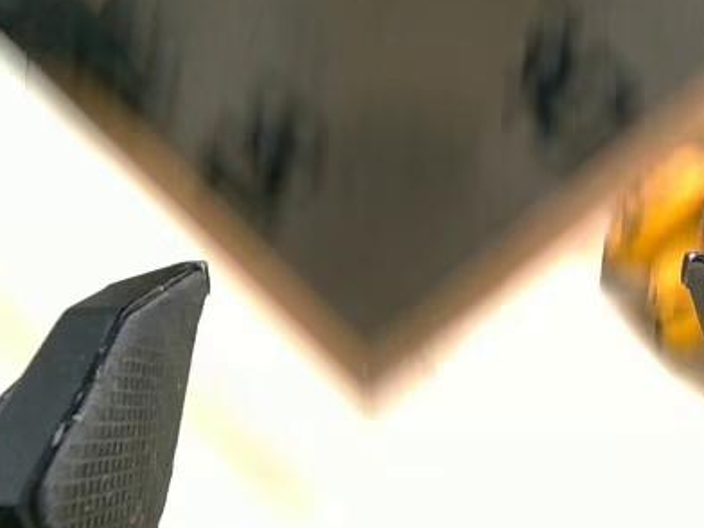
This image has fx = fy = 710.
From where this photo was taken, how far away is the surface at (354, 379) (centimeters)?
18.8cm
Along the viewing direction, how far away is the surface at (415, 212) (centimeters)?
16.9cm
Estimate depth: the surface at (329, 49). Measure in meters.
0.158m
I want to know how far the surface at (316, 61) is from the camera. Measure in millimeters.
159mm
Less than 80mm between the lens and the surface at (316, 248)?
No
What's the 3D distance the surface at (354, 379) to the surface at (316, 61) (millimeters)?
83mm
